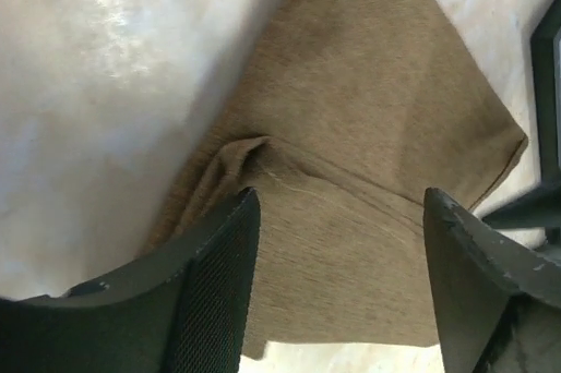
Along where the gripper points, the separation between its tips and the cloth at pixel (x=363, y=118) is 0.063m.
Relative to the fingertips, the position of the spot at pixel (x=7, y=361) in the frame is lower.
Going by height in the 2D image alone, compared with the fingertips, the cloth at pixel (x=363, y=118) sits higher.
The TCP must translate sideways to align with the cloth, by 0.010m to the right.
